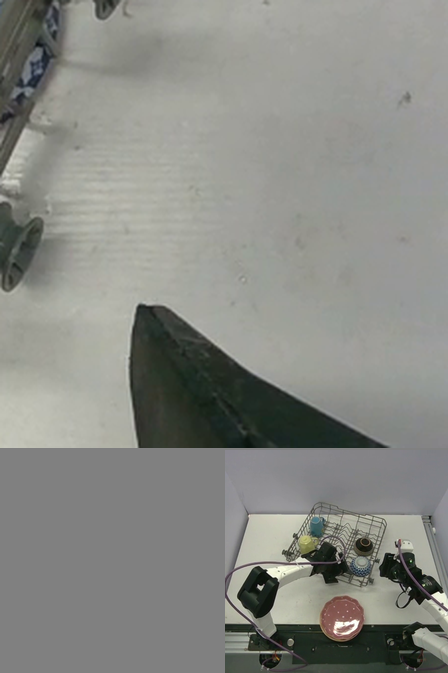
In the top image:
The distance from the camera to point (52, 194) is 33.5 centimeters.
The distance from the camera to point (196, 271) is 33.6 centimeters.
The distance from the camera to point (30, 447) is 32.6 centimeters.
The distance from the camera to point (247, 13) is 34.5 centimeters.
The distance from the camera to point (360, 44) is 34.7 centimeters.
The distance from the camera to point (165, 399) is 11.7 centimeters.
